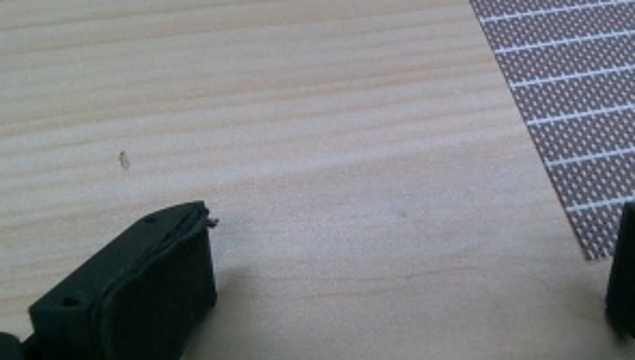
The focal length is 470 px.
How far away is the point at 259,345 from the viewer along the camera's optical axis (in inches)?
3.75

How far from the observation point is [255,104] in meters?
0.127

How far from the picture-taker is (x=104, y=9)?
0.151m

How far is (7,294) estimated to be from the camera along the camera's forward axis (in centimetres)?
10.7

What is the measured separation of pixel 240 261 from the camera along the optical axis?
0.105 m

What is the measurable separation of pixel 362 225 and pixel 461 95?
0.046 m

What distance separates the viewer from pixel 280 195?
112mm

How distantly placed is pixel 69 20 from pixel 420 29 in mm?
104

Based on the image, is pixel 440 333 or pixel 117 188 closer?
pixel 440 333

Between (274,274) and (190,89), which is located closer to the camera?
(274,274)

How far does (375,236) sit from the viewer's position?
0.343 ft

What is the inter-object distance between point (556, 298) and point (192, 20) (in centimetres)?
12.5

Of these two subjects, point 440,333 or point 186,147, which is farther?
point 186,147

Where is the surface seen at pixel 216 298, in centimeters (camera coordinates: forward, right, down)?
(10.1, -2.1, 2.5)

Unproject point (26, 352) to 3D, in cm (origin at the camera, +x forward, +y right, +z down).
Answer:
(6.2, -3.6, 2.2)

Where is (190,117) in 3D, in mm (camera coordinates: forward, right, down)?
(127, -32, -16)

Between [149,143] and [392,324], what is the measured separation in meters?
0.075

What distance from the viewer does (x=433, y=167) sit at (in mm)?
112

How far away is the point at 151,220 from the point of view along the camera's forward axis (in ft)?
0.277

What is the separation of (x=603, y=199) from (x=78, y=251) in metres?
0.121

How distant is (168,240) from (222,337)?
0.030 meters
